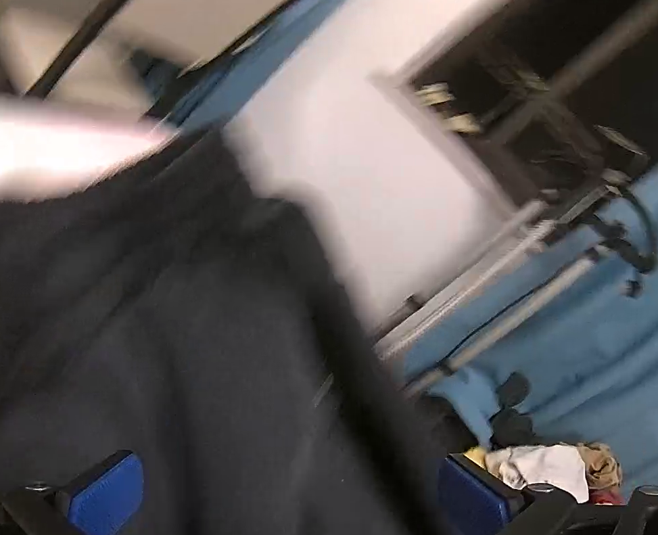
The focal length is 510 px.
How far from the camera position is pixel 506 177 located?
1.476m

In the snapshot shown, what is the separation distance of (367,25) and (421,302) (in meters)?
0.933

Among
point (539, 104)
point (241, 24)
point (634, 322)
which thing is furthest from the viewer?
point (539, 104)

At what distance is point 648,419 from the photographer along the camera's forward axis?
3.926 feet

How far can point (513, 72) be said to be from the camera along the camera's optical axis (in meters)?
1.487

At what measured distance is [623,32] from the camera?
51.29 inches

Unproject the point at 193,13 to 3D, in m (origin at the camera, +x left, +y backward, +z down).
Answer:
(0.249, -0.875, -0.505)

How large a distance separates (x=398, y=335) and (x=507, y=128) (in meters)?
0.763

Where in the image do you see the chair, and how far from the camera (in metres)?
[134,13], 0.792 metres

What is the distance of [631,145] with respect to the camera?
2.979ft

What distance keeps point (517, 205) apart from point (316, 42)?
32.74 inches

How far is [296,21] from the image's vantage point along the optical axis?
4.930 feet

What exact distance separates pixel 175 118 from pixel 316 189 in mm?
540

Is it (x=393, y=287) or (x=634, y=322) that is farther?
(x=393, y=287)

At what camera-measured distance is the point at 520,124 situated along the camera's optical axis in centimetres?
147.1

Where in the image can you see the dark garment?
(161, 324)

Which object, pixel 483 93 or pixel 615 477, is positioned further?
pixel 483 93

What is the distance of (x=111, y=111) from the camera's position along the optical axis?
99.5 centimetres

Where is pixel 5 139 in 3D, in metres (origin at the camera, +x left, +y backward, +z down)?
(0.212, -0.281, -0.094)
